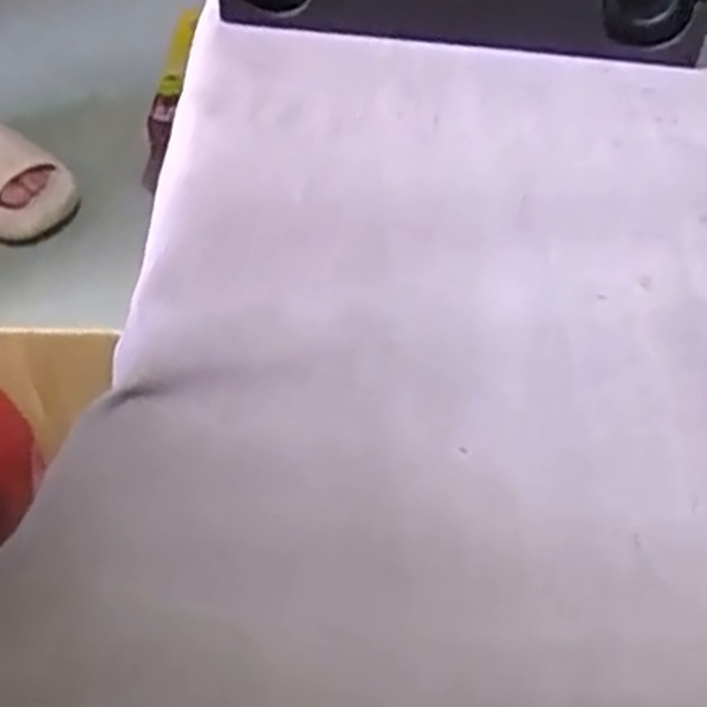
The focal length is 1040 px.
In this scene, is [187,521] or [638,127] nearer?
[187,521]

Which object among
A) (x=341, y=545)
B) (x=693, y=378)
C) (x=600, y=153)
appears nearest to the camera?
(x=341, y=545)

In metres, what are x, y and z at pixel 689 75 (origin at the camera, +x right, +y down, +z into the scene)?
(0.136, -0.112, 0.419)

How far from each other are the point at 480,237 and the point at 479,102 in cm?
7.9

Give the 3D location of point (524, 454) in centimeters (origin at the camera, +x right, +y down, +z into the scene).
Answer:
(4.8, 2.8, 29.6)

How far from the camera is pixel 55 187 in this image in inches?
42.39

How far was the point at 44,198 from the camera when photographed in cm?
108.5

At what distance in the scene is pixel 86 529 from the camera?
288 millimetres

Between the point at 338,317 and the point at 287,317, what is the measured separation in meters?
0.016

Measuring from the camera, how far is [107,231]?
1.223 m

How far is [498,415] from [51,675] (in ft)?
0.459

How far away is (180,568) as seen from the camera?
0.915 feet

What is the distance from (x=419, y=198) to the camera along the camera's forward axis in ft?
1.214

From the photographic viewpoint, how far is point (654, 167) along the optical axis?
1.226ft

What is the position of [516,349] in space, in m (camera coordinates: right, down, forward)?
(0.050, -0.001, 0.325)

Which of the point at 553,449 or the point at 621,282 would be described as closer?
the point at 553,449

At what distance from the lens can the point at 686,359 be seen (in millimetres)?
322

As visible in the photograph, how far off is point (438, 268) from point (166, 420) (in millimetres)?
105

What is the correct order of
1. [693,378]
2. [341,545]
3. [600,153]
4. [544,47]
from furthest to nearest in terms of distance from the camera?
[544,47] → [600,153] → [693,378] → [341,545]

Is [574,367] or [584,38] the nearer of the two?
[574,367]

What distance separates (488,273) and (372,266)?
0.039 m

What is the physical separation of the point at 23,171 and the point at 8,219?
5.4 centimetres

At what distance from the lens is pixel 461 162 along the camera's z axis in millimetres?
381
